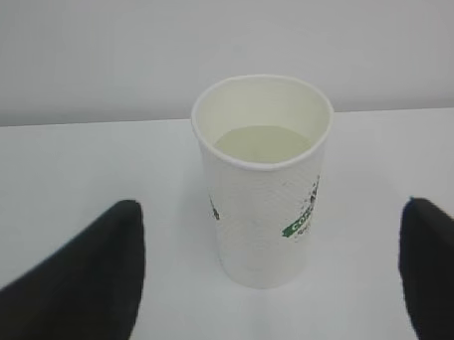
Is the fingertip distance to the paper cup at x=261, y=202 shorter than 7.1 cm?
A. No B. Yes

A

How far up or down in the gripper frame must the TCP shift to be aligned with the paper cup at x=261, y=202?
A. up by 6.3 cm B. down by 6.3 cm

B

